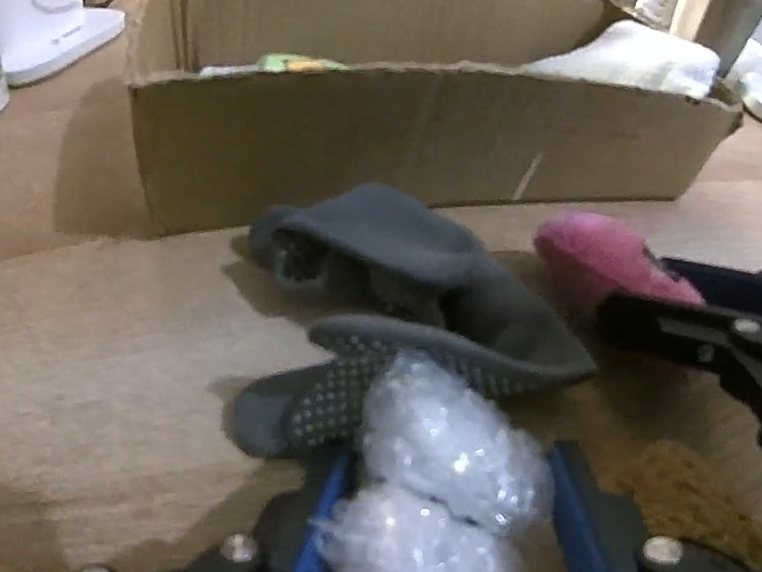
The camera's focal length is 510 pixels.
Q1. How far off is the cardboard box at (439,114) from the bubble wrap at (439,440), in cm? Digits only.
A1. 10.5

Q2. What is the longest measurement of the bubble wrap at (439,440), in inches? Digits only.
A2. 1.8

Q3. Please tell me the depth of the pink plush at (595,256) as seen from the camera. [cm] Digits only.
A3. 15.7

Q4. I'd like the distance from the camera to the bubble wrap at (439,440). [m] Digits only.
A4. 0.103

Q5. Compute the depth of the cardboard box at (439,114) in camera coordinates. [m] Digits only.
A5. 0.154

